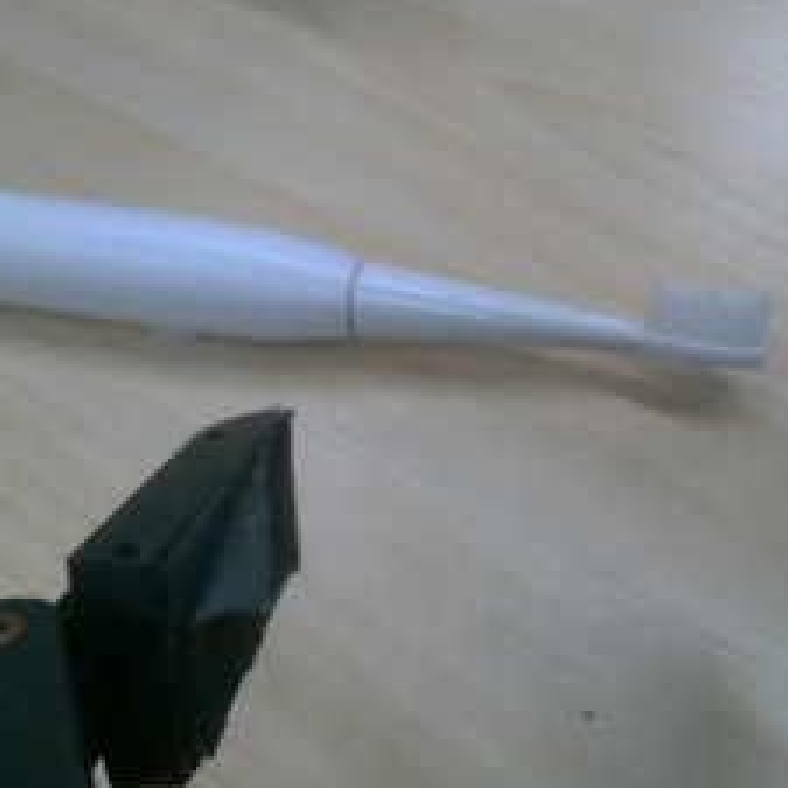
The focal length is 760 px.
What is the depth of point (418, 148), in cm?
20.2
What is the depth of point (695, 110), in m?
0.208
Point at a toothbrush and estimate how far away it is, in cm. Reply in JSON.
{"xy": [187, 274], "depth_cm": 15.8}
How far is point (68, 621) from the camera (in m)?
0.066
